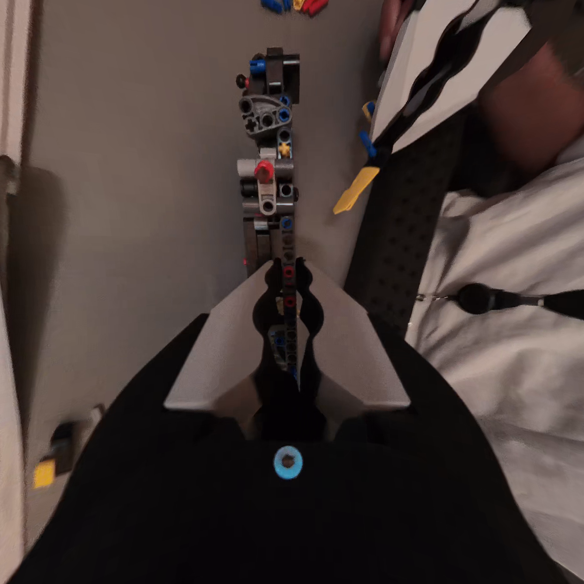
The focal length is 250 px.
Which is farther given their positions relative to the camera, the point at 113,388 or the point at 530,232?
the point at 530,232

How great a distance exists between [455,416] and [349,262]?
19.9cm

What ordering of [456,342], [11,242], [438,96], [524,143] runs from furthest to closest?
[524,143], [456,342], [438,96], [11,242]

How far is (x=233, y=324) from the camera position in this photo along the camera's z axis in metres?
0.090

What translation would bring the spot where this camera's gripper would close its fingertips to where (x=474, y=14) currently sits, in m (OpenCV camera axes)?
(0.115, -0.160, 0.002)

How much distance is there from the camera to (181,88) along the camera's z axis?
159 mm

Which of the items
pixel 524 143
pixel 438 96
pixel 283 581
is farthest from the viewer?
pixel 524 143

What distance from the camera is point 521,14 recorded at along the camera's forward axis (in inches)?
5.65

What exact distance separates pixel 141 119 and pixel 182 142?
2.4cm

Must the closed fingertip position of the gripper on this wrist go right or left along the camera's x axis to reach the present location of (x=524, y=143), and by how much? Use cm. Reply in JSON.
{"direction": "right", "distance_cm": 29.5}

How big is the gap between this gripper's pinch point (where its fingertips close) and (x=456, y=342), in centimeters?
24.7

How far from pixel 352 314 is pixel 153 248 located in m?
0.140

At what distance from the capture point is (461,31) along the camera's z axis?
159mm

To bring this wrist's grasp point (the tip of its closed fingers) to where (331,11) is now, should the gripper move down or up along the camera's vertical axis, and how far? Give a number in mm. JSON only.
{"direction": "up", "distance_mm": 219}

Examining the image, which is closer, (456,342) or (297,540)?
(297,540)

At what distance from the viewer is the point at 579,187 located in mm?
237

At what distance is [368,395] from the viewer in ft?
0.219

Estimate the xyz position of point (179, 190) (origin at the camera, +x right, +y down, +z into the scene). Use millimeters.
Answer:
(-77, -69, 166)

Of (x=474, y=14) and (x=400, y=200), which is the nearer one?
(x=474, y=14)

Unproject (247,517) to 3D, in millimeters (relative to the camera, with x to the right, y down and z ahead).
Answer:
(-8, 39, 43)

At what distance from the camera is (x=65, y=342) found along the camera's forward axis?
0.148 meters

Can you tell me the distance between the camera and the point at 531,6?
0.467ft

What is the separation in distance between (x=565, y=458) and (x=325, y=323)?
30.3 cm

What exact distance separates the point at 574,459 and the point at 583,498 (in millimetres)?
28

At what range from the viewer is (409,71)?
5.76 inches

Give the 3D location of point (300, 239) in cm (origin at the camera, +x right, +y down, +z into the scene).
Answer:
(0.8, -4.7, 21.9)

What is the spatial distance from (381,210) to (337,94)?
109mm
